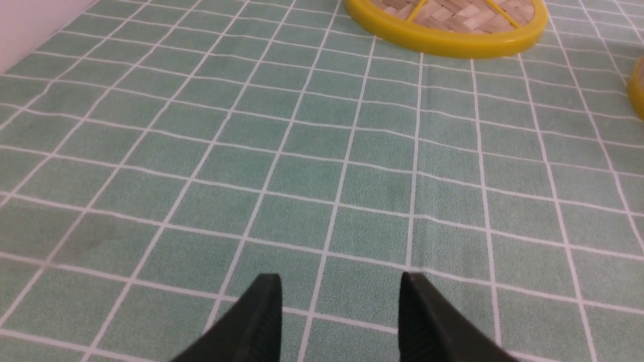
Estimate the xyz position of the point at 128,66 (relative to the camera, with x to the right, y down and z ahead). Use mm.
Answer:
(-166, -102, 386)

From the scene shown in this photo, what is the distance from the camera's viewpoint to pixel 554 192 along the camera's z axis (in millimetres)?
316

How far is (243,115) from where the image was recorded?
13.76 inches

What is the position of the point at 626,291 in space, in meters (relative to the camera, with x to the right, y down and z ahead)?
(0.172, 0.060, 0.260)

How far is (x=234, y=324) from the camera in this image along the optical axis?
0.09 m

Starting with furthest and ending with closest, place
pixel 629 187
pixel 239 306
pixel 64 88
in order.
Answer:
pixel 64 88 > pixel 629 187 > pixel 239 306

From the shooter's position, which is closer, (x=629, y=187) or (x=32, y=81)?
(x=629, y=187)

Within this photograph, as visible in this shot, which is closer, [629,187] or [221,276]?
[221,276]

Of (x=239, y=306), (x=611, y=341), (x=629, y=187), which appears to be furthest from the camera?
(x=629, y=187)

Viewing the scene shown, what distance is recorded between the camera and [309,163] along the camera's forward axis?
317 mm

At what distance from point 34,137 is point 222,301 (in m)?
0.19

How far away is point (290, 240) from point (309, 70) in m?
0.19

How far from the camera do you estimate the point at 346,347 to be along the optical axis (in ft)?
0.73

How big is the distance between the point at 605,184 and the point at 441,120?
0.12 metres

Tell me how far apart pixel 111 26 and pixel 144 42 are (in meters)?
0.04

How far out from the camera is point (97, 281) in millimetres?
238

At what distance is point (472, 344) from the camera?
8.1 cm

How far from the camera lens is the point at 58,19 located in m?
0.43

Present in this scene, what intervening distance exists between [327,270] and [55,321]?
13.7 centimetres

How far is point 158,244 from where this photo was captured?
0.26 m

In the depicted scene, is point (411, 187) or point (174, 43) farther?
point (174, 43)

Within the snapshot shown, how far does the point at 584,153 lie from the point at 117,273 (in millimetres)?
335

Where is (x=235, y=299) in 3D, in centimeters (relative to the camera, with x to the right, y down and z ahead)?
(-4.6, 5.9, 23.6)
